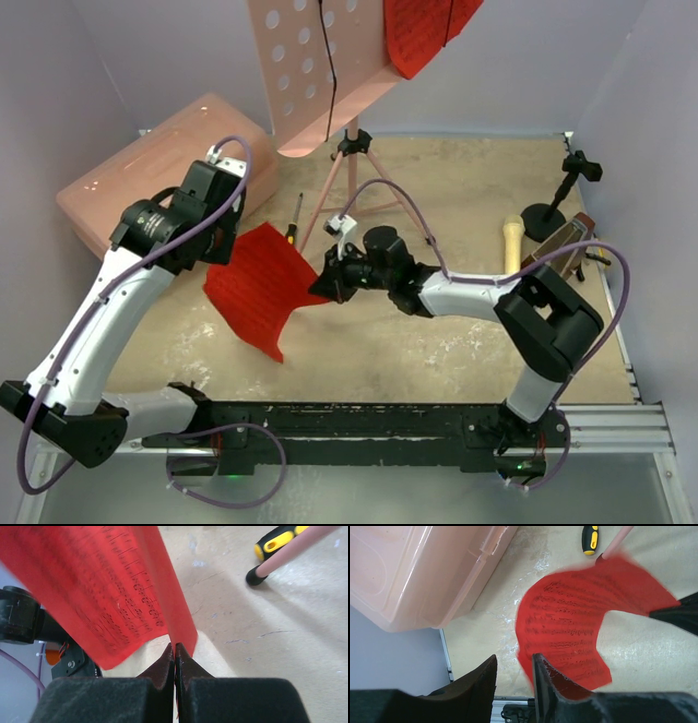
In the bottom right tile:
What distance is the large translucent pink lidded box at pixel (411,571) from the robot's fingertips? Roughly is fine.

7 inches

To center the gripper on the yellow-and-black screwdriver at pixel (589,540), go left or right?

right

The yellow-and-black screwdriver at pixel (589,540): how far in front of the fingers, along the direction the hand points? Roughly is fine.

10 inches

